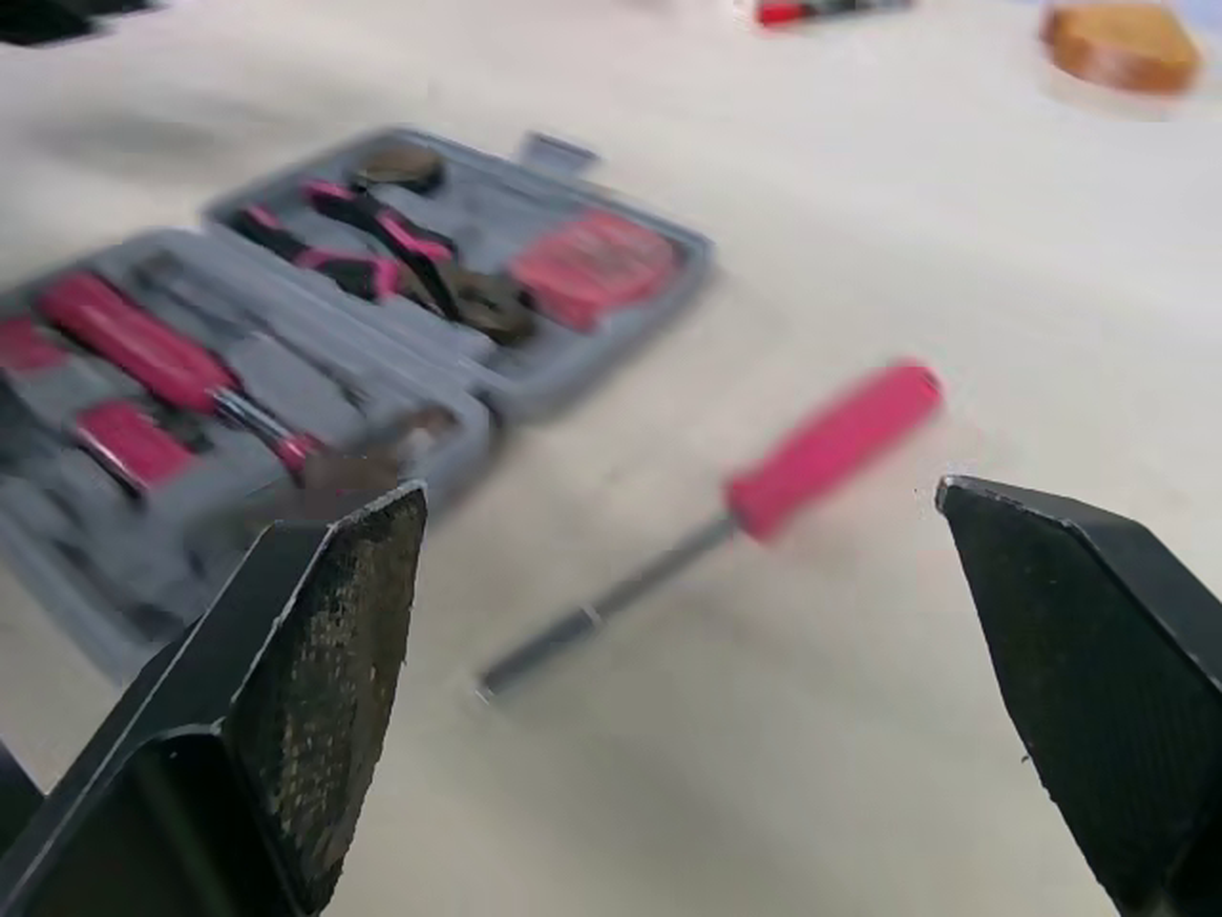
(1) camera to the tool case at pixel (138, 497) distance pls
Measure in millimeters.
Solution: About 211 millimeters.
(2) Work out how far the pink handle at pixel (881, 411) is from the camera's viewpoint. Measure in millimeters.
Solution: About 236 millimeters.
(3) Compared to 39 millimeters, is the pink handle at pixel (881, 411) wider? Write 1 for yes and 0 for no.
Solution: 0
